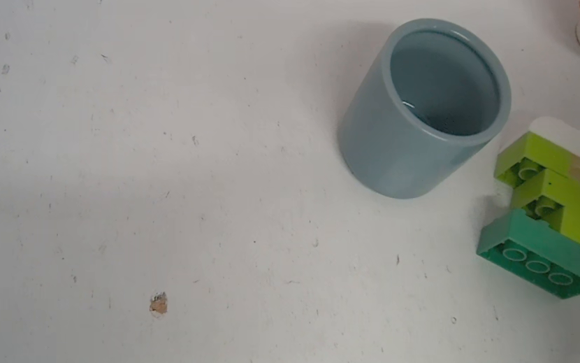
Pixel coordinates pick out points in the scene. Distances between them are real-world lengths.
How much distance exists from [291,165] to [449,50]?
111 mm

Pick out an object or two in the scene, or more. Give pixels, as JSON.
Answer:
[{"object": "cup", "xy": [424, 108]}]

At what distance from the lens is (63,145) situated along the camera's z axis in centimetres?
26.8

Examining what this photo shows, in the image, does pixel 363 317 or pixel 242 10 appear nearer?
pixel 363 317

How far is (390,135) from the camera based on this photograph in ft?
0.870

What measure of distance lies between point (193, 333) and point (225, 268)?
0.038 m

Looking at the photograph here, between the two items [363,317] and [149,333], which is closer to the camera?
[149,333]

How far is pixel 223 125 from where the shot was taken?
300 millimetres

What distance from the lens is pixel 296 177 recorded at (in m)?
0.299

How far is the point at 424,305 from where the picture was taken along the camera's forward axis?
0.946 ft

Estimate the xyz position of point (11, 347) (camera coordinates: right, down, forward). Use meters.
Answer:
(-0.139, 0.078, 0.219)

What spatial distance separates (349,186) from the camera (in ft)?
1.008

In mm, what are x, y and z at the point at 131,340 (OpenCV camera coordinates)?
(-83, 78, 236)

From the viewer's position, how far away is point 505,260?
0.310 metres

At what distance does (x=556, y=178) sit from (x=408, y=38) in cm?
13.0

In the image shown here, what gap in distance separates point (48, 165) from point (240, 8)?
17.2 centimetres

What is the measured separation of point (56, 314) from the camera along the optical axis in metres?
0.231

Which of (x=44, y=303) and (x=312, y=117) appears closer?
(x=44, y=303)
